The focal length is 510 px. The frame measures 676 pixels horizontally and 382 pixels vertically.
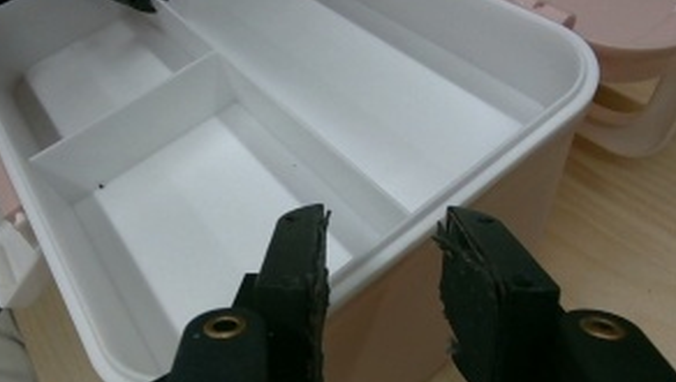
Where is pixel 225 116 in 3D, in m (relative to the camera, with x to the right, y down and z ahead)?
(-0.042, -0.028, 0.191)

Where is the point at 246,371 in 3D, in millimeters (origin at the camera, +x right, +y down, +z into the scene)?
(-11, 21, 59)

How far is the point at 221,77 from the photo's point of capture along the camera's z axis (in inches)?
7.36

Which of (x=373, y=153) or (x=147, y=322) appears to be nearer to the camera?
(x=147, y=322)

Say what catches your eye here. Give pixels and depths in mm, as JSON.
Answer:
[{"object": "white tray", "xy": [234, 156], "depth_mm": 179}]

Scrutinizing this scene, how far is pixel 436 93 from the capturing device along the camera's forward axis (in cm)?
17.9

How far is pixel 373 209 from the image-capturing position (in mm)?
146

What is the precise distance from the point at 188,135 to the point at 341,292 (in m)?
0.118

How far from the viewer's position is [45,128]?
0.208 m

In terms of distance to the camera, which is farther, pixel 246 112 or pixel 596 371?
pixel 246 112

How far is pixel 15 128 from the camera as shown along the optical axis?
18.8cm

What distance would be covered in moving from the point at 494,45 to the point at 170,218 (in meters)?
0.124

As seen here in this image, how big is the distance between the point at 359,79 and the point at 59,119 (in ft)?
0.413

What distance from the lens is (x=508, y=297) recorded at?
6.9 centimetres

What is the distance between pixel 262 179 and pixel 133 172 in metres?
0.050

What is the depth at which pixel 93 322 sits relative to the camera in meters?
0.108

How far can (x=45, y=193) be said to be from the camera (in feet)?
0.522
